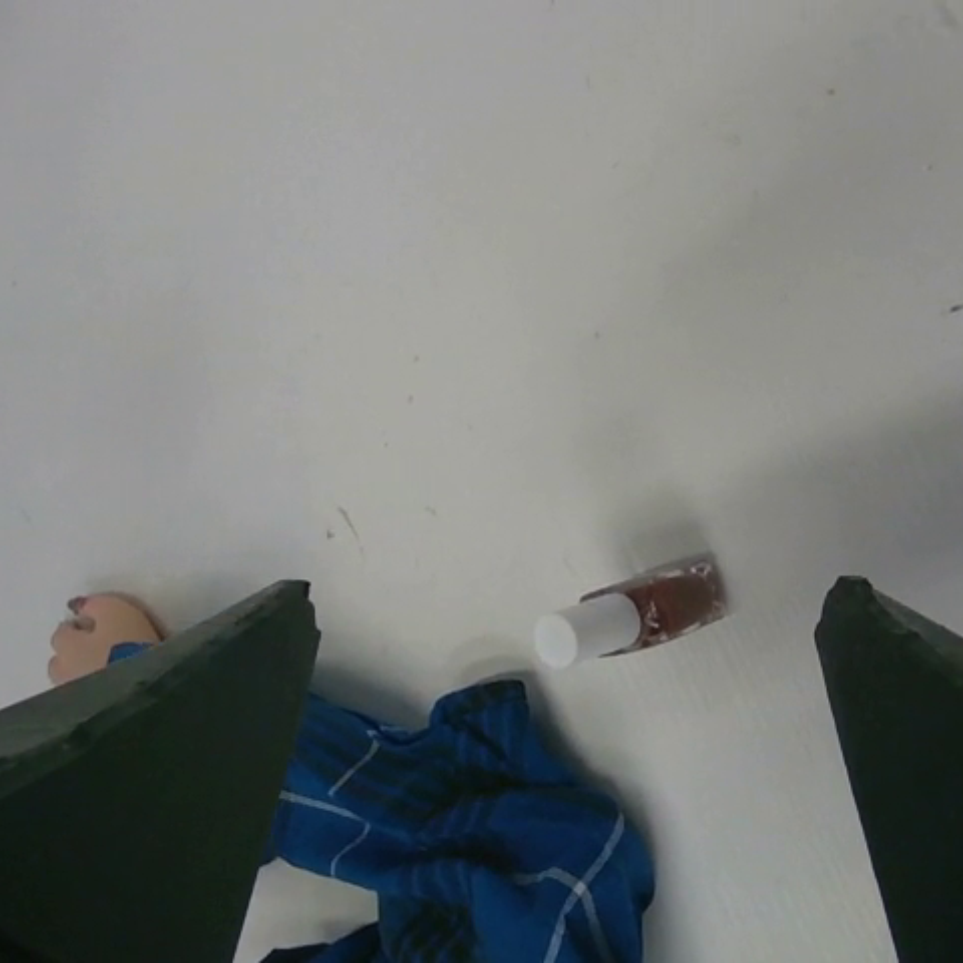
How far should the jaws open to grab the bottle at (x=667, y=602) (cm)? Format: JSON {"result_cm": 1.9}
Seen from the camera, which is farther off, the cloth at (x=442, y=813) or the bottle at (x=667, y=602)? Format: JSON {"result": "cloth"}
